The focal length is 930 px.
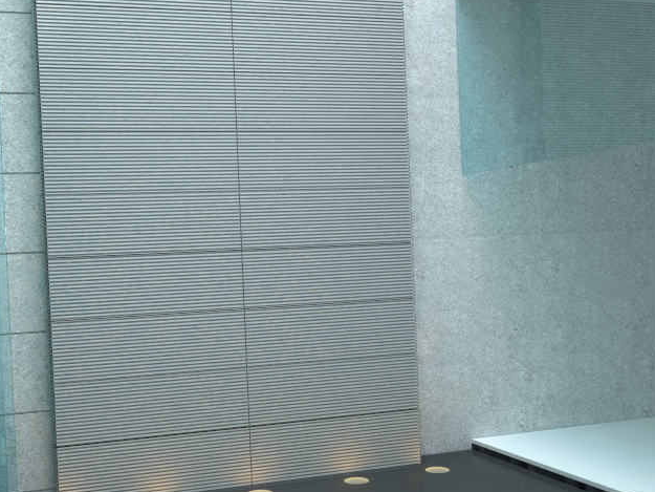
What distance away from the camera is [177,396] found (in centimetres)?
472

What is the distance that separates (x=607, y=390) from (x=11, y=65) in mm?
4027

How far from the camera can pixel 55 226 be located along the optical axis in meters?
4.52

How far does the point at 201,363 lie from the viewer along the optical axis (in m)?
4.78

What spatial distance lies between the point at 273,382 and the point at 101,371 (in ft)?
2.99

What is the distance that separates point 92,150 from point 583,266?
3.10m

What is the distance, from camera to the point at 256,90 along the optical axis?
4.91m

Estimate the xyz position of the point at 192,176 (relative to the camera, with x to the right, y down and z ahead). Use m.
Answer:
(-0.70, -0.36, 4.76)

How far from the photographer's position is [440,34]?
218 inches

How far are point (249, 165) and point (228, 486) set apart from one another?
5.52 feet

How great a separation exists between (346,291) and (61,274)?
152cm

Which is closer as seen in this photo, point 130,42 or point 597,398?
point 130,42

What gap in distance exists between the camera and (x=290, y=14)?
499 centimetres

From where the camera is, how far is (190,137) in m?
4.76

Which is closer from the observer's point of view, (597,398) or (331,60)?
(331,60)

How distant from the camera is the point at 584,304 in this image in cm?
587

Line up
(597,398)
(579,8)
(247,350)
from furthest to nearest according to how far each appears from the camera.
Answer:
1. (597,398)
2. (247,350)
3. (579,8)

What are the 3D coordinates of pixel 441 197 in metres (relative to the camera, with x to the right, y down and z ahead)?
(0.67, -0.28, 5.51)

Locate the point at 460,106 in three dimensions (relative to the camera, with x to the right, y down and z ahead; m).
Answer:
(0.78, -0.82, 5.56)

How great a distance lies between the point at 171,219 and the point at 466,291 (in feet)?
6.15

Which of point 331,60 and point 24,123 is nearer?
point 24,123

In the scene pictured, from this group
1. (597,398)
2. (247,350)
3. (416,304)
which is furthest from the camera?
(597,398)

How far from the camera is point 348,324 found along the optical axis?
5083mm
